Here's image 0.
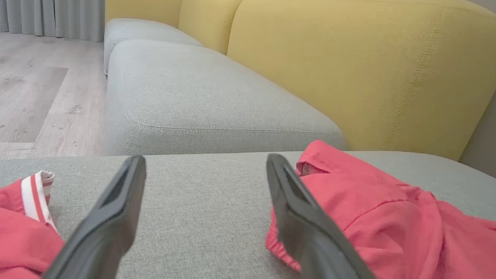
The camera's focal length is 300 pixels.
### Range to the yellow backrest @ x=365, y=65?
Roughly 81.4 cm.

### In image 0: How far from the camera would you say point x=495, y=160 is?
Roughly 84.3 cm.

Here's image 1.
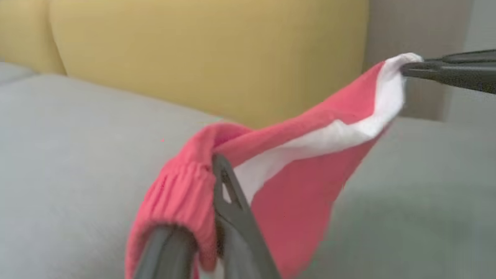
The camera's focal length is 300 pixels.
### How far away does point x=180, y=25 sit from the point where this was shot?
Roughly 69.5 cm.

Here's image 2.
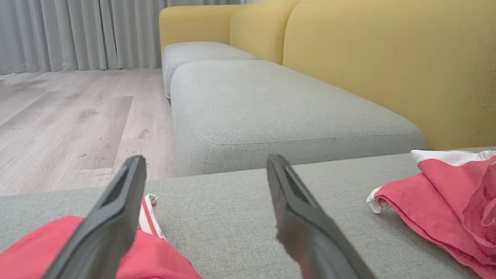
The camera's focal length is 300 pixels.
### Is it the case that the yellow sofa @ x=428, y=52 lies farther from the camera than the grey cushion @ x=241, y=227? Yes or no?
Yes.

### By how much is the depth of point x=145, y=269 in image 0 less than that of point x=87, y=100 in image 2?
184.6 cm.

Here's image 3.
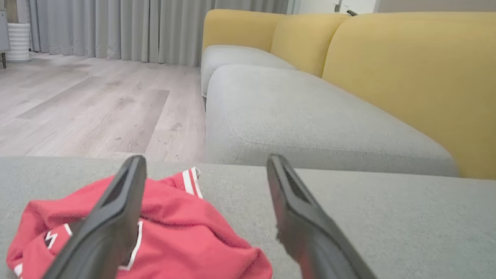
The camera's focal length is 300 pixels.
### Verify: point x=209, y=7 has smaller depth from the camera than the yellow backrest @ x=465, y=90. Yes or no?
No.

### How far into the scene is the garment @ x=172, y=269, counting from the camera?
Roughly 19.2 cm.

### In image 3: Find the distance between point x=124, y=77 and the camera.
Roughly 255.3 cm.

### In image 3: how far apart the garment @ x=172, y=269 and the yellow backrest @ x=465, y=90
Roughly 89.2 cm.

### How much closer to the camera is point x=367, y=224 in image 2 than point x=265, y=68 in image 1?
30.1 cm.

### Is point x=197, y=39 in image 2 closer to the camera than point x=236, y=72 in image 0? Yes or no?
No.

